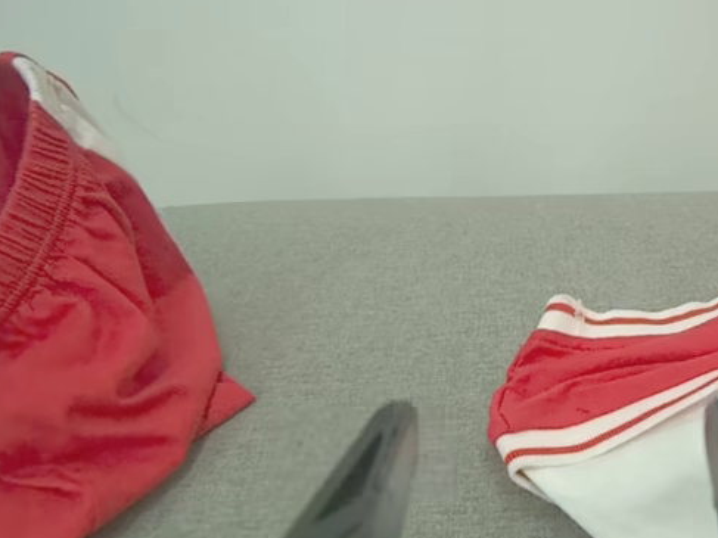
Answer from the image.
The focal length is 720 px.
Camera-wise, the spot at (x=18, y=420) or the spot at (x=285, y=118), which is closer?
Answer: spot at (x=18, y=420)
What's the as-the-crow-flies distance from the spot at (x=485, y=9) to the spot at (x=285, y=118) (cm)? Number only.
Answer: 20.0
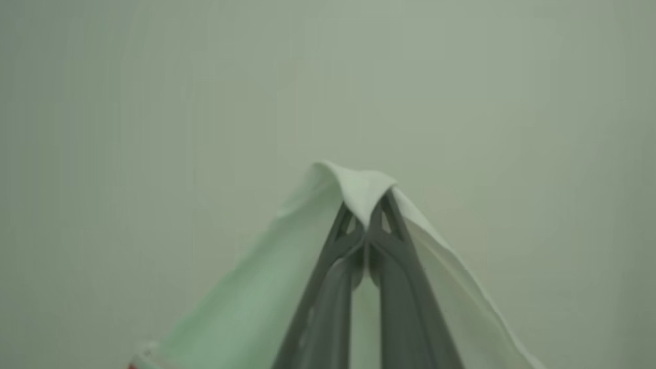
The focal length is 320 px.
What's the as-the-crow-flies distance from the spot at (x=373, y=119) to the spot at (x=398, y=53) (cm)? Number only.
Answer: 9.4
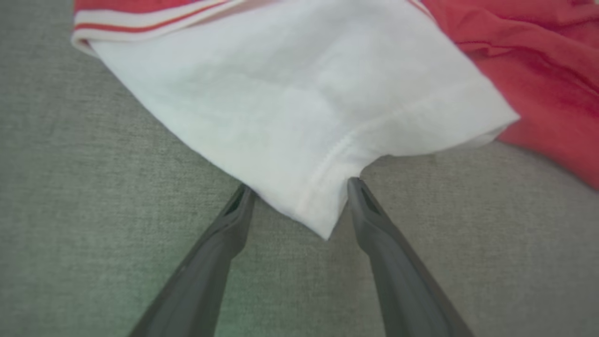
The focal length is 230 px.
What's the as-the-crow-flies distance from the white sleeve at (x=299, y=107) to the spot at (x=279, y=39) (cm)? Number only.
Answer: 2.7
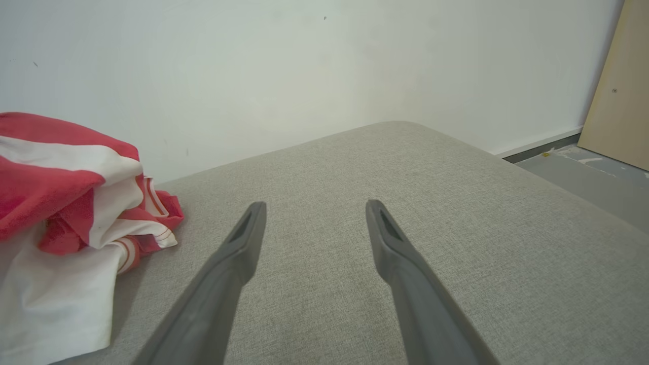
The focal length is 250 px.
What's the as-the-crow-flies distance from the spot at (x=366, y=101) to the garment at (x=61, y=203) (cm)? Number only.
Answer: 61.6
